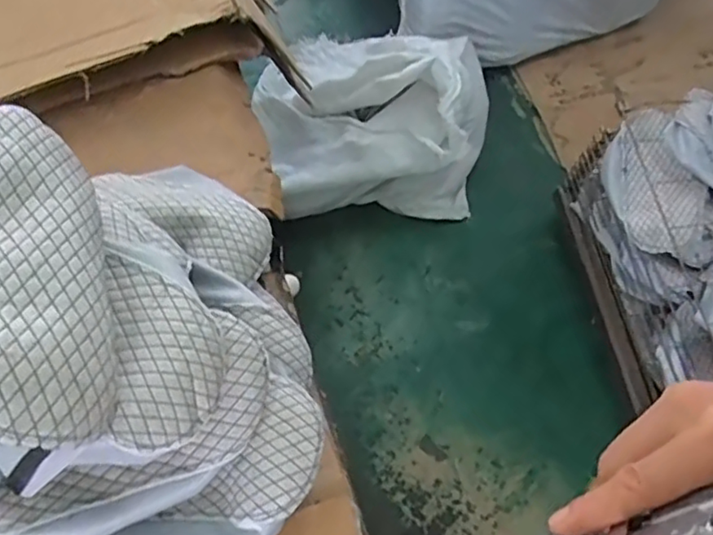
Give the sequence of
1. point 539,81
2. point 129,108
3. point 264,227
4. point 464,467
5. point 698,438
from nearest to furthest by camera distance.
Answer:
1. point 698,438
2. point 264,227
3. point 129,108
4. point 464,467
5. point 539,81

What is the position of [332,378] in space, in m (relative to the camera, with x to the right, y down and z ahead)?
(-0.057, 0.264, 1.479)

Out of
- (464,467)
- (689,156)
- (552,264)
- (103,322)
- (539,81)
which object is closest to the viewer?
(103,322)

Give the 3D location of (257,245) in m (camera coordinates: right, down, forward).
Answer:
(-0.123, -0.028, 0.763)

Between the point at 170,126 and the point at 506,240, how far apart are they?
993mm

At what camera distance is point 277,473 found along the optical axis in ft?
1.927

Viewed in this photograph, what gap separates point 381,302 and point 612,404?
0.589 meters

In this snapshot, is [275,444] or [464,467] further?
[464,467]

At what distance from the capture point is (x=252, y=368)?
0.605 metres

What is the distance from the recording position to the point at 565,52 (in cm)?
188.6

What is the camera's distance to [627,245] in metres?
1.310

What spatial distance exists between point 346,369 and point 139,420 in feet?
3.267

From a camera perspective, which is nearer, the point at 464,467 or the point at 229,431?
the point at 229,431

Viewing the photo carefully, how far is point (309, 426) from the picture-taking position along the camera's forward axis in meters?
0.615

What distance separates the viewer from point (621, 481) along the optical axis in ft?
0.954

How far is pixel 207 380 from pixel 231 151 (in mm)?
473

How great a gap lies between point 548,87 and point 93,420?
1749mm

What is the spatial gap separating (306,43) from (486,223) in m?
0.692

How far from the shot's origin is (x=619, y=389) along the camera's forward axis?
141.0 centimetres

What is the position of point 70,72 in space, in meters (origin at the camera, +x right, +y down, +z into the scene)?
(-0.406, -0.277, 0.877)

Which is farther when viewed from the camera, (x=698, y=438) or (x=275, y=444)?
(x=275, y=444)

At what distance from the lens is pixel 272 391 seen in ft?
2.079

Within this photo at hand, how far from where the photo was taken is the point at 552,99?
6.107 feet
